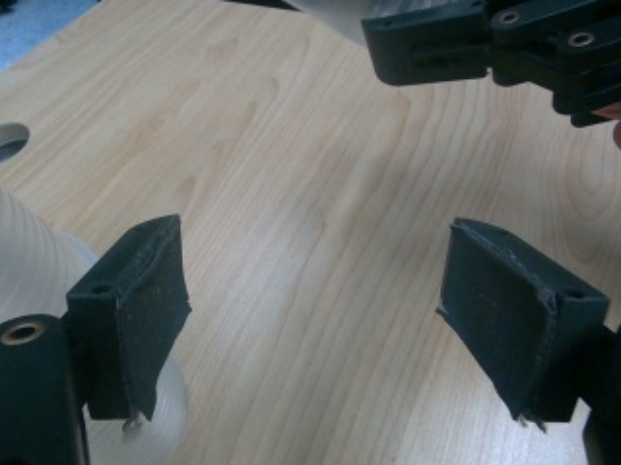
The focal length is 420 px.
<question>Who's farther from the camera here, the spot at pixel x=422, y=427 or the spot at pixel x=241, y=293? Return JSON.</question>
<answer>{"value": "spot at pixel x=241, y=293"}</answer>
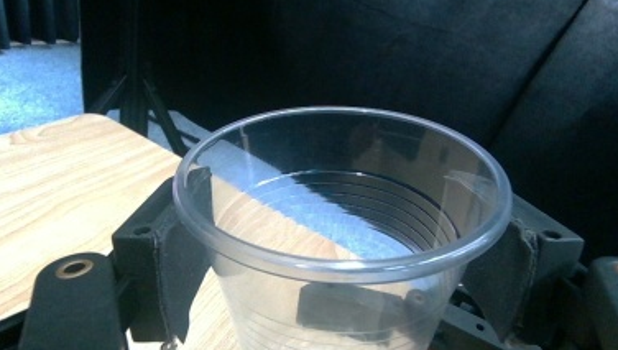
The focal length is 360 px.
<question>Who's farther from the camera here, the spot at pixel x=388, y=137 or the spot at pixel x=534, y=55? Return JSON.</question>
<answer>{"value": "spot at pixel x=534, y=55"}</answer>
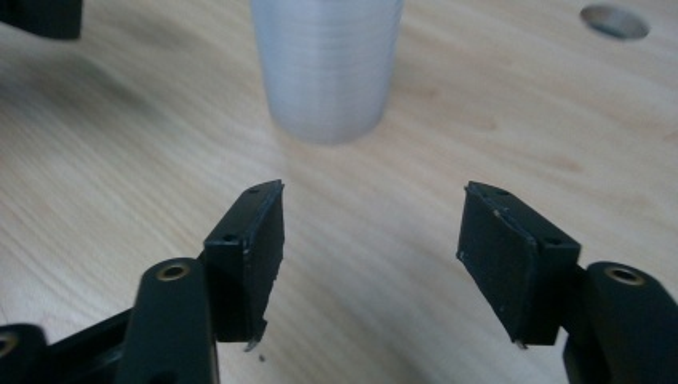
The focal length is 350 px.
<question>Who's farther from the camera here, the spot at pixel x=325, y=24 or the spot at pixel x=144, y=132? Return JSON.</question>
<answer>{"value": "spot at pixel x=144, y=132"}</answer>
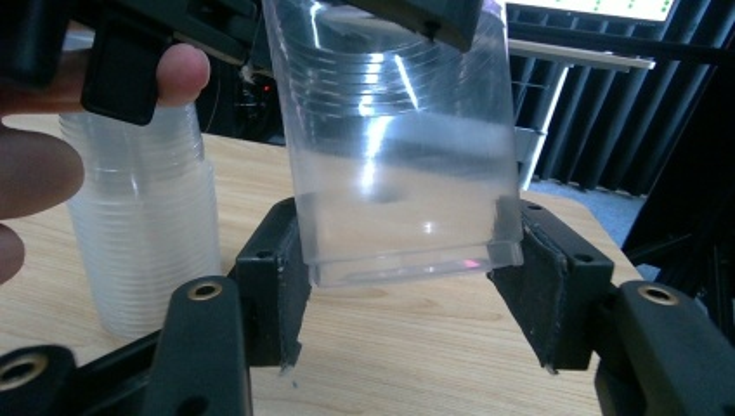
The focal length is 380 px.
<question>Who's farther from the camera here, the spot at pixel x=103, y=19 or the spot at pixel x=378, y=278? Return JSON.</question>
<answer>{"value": "spot at pixel x=103, y=19"}</answer>
